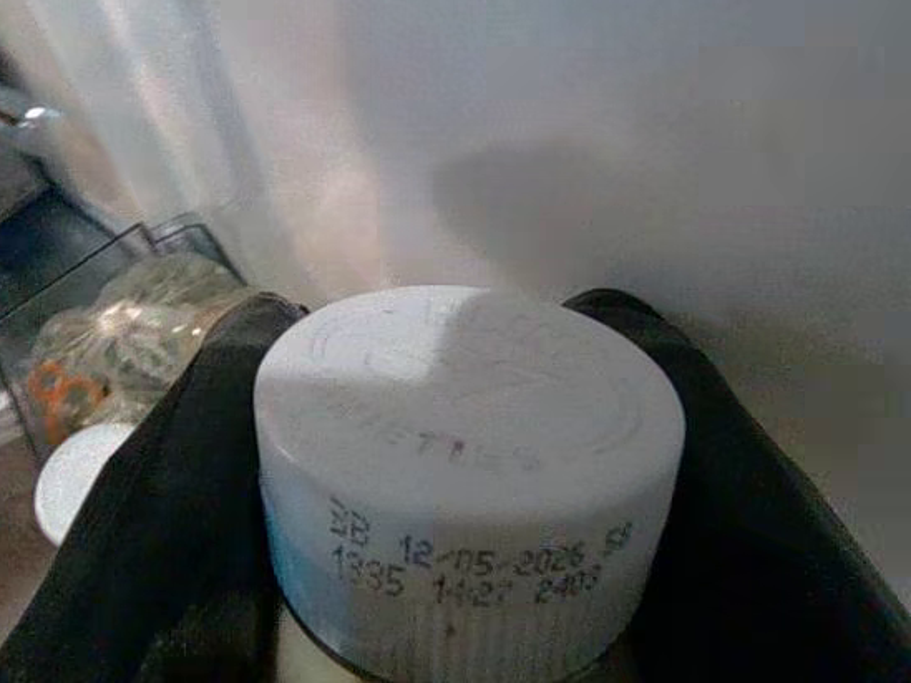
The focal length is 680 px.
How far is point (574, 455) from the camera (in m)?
0.057
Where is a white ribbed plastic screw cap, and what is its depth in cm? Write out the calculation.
Position in the image: (470, 446)
Opposite edges: (263, 484), (672, 484)
Apparent span = 672 - 263 = 409 px
Real span: about 3.5 cm
Depth = focal length * real span / apparent span = 680 * 3.5 / 409 = 5.8 cm
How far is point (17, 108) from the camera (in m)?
0.398
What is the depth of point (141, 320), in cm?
32.9
